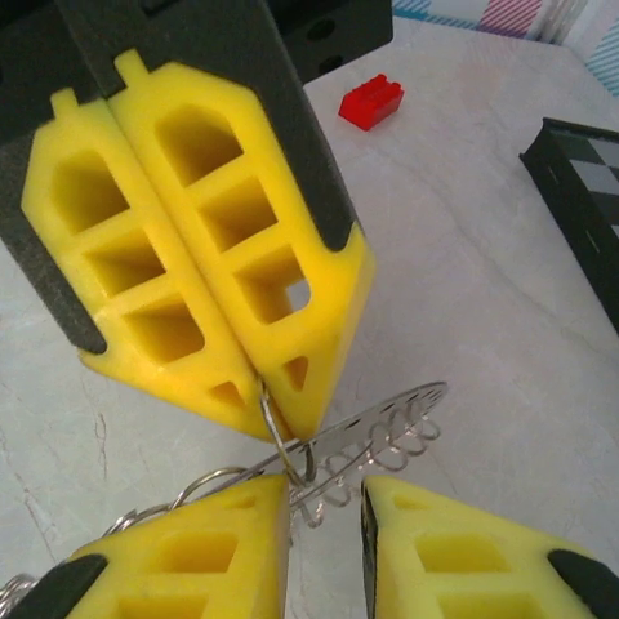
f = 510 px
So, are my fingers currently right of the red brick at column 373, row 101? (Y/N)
N

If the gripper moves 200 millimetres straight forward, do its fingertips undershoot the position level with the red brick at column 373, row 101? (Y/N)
Y

